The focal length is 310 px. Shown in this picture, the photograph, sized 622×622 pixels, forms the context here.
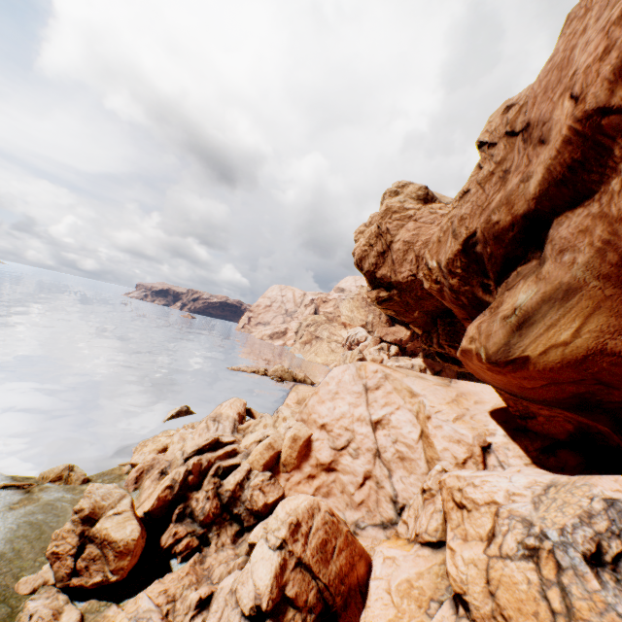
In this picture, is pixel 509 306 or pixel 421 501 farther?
pixel 421 501

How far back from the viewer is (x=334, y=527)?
1062 cm

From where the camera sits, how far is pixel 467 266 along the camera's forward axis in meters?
12.5

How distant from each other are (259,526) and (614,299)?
43.5 ft

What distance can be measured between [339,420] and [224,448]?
6.37 m

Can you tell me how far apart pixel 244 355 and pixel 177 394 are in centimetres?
4152

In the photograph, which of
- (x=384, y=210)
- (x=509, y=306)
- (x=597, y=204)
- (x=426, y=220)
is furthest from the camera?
(x=384, y=210)

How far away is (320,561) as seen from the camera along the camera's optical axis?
32.4ft

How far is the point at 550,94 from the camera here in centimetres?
841

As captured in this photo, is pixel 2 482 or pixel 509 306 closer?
pixel 509 306

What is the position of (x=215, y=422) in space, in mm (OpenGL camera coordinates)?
(-5998, -6972, -19484)

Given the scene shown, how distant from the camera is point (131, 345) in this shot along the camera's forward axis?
2378 inches

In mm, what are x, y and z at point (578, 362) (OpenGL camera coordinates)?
(6598, -1281, -7664)

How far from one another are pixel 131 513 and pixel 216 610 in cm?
545

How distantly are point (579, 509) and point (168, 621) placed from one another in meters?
12.6

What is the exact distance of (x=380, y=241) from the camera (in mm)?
46719

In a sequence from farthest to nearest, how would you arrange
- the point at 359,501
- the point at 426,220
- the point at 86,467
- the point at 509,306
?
the point at 426,220
the point at 86,467
the point at 359,501
the point at 509,306

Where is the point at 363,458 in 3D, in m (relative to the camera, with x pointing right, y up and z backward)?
(2.52, -7.01, -14.80)

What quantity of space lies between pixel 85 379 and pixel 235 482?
30.6 metres

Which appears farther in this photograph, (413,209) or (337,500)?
(413,209)

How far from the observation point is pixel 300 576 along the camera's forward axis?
9.52 meters

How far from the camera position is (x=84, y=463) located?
20578 mm

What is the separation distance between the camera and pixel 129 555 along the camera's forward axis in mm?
11766
